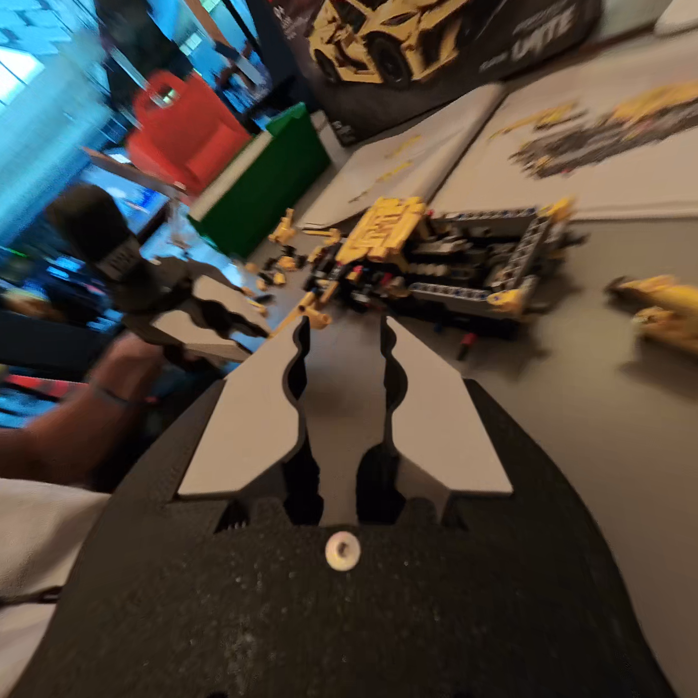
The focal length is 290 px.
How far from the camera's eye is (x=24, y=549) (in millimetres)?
220

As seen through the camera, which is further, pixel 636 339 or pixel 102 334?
pixel 102 334

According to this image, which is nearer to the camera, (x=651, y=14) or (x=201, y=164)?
(x=651, y=14)

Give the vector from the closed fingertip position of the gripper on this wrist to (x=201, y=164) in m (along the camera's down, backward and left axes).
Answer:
(-0.562, -0.766, 0.461)

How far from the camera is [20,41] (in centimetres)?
391.5

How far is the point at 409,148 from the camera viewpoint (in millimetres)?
393

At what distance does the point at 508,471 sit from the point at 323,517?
16.5 centimetres

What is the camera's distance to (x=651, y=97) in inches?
8.61

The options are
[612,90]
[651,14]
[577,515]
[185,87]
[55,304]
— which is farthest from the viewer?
[55,304]

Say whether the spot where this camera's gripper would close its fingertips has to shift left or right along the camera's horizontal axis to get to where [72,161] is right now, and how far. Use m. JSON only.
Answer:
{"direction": "left", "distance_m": 4.220}

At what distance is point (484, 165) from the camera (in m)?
0.29

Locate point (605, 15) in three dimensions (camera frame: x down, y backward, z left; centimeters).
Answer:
(-35.1, -30.8, -27.0)

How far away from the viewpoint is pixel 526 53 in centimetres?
33.2

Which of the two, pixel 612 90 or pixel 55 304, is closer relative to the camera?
pixel 612 90

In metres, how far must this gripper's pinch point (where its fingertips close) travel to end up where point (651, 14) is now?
0.42

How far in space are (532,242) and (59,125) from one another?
6.83 m

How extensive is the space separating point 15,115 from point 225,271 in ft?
20.83

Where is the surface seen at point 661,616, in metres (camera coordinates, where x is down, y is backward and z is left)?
(0.096, -0.105, -0.112)

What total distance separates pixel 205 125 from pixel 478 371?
1.12 metres

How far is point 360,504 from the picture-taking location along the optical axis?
0.19 meters

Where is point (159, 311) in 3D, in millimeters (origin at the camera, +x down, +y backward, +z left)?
(-34, -268, 173)

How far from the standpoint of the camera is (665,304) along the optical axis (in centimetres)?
12.2

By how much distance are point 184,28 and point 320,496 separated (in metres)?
6.77

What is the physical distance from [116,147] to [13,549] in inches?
264.74

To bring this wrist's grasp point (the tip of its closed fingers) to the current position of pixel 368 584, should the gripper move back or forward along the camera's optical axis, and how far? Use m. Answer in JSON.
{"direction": "back", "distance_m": 0.107}

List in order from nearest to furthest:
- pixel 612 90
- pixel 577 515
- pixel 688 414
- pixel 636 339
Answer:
pixel 577 515 < pixel 688 414 < pixel 636 339 < pixel 612 90

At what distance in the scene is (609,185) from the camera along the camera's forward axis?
0.663ft
